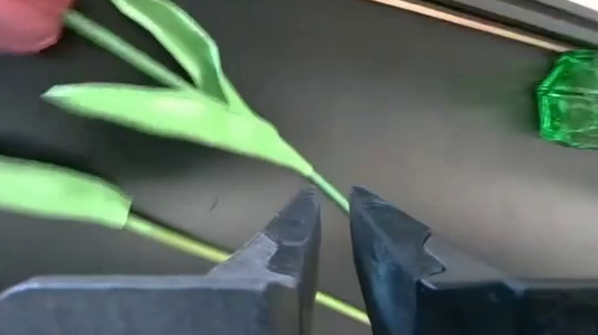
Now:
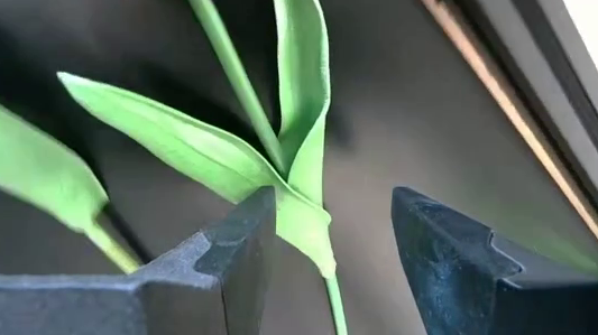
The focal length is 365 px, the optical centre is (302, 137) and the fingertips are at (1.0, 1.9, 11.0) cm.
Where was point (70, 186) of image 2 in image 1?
[103, 197]
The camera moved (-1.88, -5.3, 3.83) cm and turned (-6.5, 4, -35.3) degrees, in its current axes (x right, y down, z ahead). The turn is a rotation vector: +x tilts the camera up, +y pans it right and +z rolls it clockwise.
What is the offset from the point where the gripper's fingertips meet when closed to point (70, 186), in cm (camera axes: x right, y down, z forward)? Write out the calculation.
Same point in image 1: (103, 197)
Lens distortion: small
With the camera's turn undone = (103, 197) rotated by (6.5, -4, 35.3) degrees = (83, 20)
Disparity in y = 20 - 186 = -166 px
Pixels from centre = 20 - 137 = -117 px
Depth = (focal length * move down - pixels from centre * move ahead) / disparity = (365 * (-5.3) - (-117) * 3.83) / (-166) = (-1934.5 - (-448.11)) / (-166) = -1486.39 / (-166) = 9.0 cm
Right of the camera = (x - centre x) * depth / focal length = (70 - 302) * 9.0 / 365 = -5.7 cm
Down from the camera = (y - centre y) * depth / focal length = (186 - 137) * 9.0 / 365 = 1.2 cm
Offset = (right, down, depth) - fingertips = (-5.7, 1.2, 9.0) - (1.0, 1.9, 11.0) = (-6.7, -0.7, -2.0) cm
Would the fingertips close on that exact spot? no
